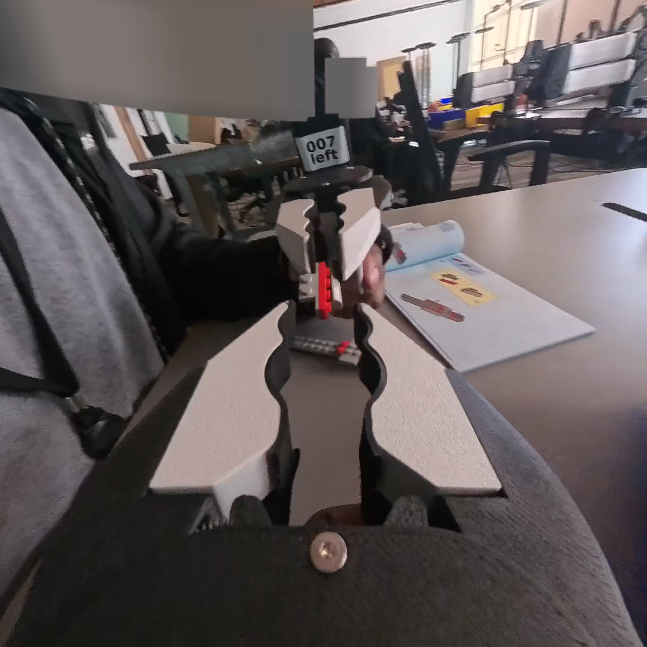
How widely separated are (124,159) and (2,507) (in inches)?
215.64

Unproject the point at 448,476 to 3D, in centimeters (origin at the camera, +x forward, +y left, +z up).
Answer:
(6.5, -2.7, -3.2)

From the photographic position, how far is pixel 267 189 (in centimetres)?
254.9

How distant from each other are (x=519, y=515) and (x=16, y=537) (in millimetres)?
265

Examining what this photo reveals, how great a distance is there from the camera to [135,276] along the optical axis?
304mm

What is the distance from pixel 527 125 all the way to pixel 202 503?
1.848 m

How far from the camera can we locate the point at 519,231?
446 mm

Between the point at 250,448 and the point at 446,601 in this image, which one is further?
the point at 250,448

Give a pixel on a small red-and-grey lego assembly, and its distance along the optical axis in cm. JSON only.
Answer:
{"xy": [321, 287], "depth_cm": 15.2}

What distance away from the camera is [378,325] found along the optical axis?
0.380 ft

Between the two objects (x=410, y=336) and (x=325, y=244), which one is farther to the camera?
(x=410, y=336)

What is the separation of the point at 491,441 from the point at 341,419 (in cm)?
16.6

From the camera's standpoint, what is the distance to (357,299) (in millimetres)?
271

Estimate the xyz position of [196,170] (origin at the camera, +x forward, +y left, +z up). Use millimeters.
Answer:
(1808, 695, 851)

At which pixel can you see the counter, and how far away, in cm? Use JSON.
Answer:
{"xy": [564, 243], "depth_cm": 39.3}

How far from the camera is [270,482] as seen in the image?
0.236ft

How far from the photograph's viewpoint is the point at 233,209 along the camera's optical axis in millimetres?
3799

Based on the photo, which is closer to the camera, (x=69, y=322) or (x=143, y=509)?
(x=143, y=509)

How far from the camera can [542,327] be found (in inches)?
10.70
